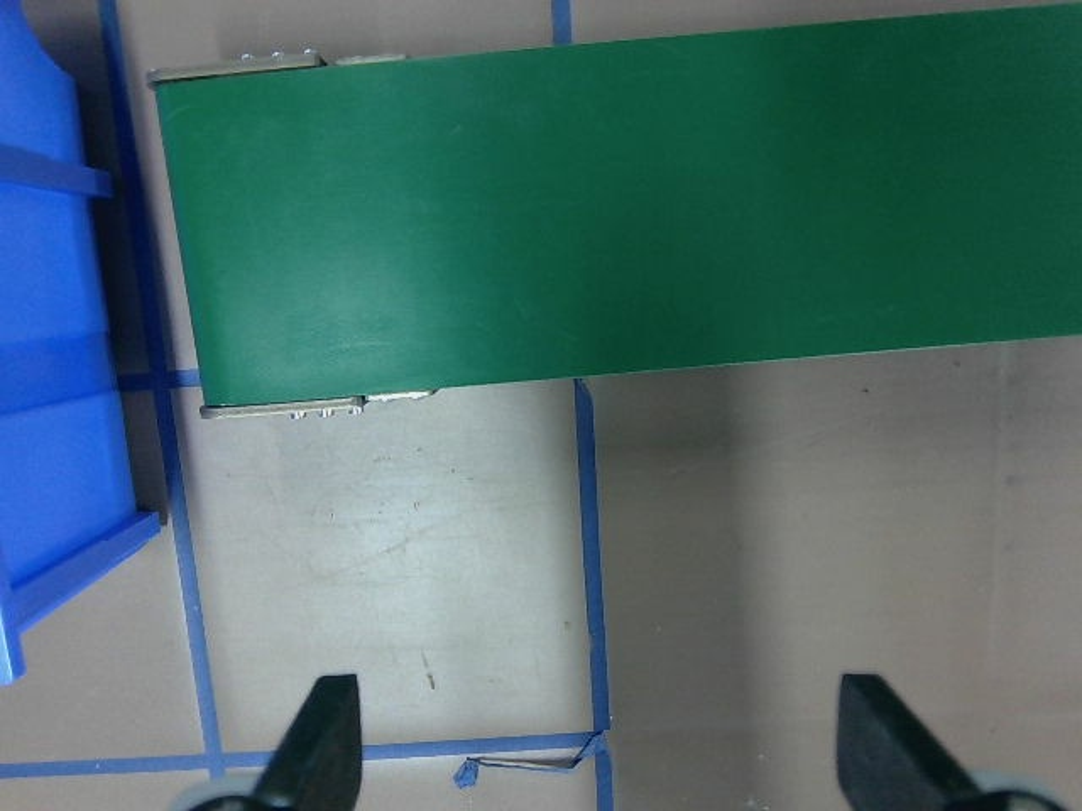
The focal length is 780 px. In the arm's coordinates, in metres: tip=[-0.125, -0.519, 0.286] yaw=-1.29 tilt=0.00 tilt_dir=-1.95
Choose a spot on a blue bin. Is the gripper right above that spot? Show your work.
Blue bin: pixel (70, 519)
Where the gripper would land: (569, 450)
Gap right in the picture ≈ -0.249 m
Gap up in the picture ≈ -0.019 m
Picture right, in the arm's axes = (cos(yaw), sin(yaw)) = (cos(-1.29), sin(-1.29)) = (0.277, -0.961)
Picture up, in the arm's axes = (-sin(yaw), cos(yaw)) = (0.961, 0.277)
Move = gap right × picture right + gap up × picture up = -0.249 × (0.277, -0.961) + (-0.019) × (0.961, 0.277) = (-0.087, 0.234) m
Target = tip + move = (-0.125, -0.519) + (-0.087, 0.234) = (-0.212, -0.285) m
Length of the move = √((-0.087)² + 0.234²) = 0.250 m
Lined up (within 0.02 m)? 0.250 ≥ 0.02, so no
